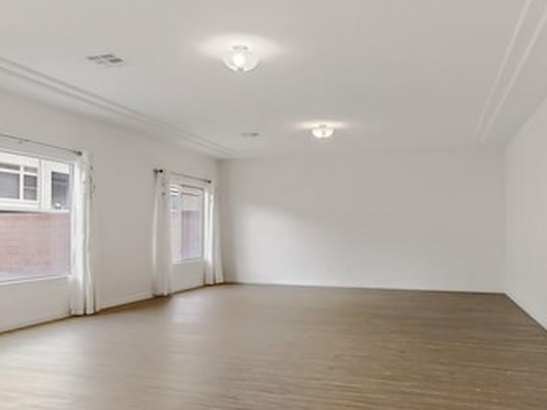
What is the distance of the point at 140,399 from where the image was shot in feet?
9.91

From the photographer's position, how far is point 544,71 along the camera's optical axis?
4.39m

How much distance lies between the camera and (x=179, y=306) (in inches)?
273

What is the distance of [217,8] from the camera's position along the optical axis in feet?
11.2

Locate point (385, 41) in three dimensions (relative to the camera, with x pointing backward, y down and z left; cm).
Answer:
(-395, -135, -93)

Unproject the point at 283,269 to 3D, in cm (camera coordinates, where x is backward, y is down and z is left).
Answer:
(-992, 138, -23)

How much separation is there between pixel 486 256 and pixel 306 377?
20.8ft

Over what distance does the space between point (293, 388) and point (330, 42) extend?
2.76 meters

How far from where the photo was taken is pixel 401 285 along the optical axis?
9.06 metres

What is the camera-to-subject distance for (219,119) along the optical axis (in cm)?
682

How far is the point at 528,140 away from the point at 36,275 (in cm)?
667

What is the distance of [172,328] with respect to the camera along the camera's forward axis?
5.28 meters

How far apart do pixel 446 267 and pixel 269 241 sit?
3.62 meters

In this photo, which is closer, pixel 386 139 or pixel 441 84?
pixel 441 84

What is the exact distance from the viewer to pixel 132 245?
292 inches

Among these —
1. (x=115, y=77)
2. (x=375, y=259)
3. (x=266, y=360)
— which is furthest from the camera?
(x=375, y=259)

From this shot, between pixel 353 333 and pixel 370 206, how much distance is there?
4.71m

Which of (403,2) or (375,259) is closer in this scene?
(403,2)

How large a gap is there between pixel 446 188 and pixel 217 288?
4.79 metres

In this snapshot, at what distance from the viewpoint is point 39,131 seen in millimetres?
5768

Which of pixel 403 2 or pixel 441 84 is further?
pixel 441 84

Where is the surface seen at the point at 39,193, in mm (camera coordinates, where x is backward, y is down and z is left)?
(-6028, -125, 2918)

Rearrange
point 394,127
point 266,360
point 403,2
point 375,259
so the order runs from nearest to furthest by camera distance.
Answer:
1. point 403,2
2. point 266,360
3. point 394,127
4. point 375,259
